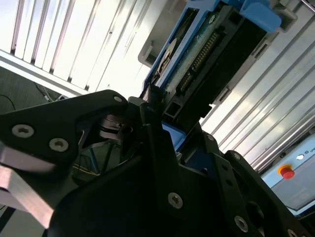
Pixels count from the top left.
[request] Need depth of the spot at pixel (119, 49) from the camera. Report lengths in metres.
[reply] approximately 0.391m
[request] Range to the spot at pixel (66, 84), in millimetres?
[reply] approximately 430mm
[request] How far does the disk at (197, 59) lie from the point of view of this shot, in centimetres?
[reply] approximately 11.7cm
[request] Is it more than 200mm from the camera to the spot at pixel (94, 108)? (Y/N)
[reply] N
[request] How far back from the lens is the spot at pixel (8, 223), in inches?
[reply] approximately 37.7in
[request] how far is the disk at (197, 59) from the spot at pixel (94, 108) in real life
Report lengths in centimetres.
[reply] approximately 6.6cm
